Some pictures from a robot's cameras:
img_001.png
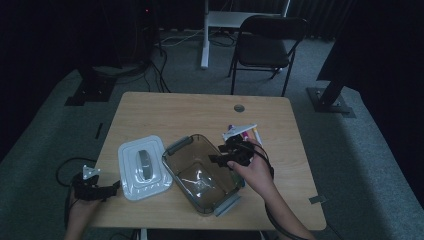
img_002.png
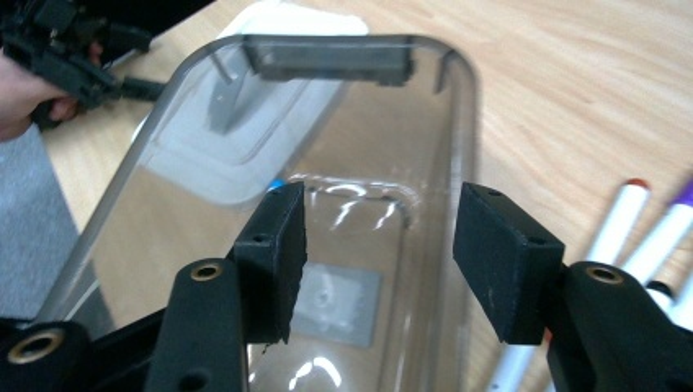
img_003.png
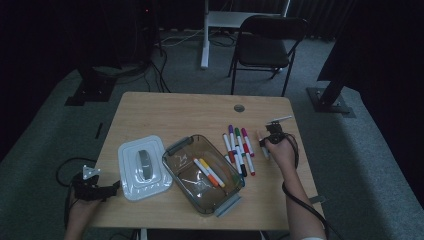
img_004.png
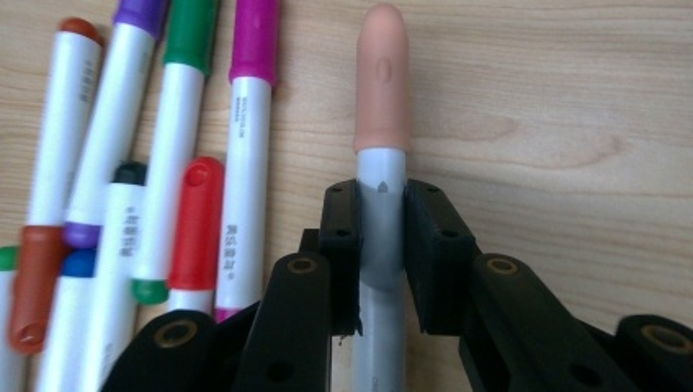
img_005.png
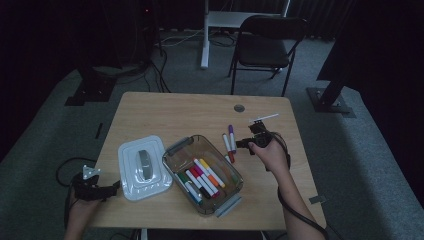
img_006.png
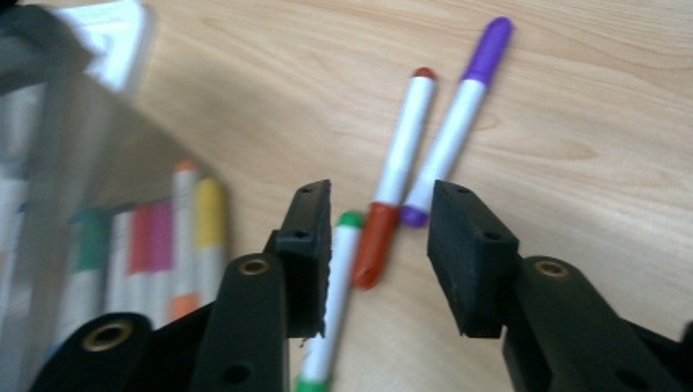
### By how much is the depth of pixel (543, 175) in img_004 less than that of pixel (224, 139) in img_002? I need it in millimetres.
212 mm

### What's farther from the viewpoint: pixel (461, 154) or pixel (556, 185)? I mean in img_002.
pixel (556, 185)

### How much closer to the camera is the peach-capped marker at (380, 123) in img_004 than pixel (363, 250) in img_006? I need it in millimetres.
94 mm

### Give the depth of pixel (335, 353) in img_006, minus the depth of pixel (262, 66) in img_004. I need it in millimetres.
65 mm

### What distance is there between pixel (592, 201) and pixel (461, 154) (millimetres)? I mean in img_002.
around 173 mm

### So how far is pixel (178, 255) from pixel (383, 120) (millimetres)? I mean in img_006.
around 153 mm

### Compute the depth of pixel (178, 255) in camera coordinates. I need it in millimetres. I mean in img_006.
around 218 mm

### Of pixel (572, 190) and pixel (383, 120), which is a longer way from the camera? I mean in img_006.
pixel (383, 120)

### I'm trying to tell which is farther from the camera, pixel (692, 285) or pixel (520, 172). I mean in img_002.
pixel (520, 172)

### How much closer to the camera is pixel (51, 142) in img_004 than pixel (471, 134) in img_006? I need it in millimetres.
65 mm

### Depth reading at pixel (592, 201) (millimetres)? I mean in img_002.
around 257 mm

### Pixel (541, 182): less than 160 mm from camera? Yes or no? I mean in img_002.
no

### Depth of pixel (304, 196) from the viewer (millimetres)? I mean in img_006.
around 96 mm

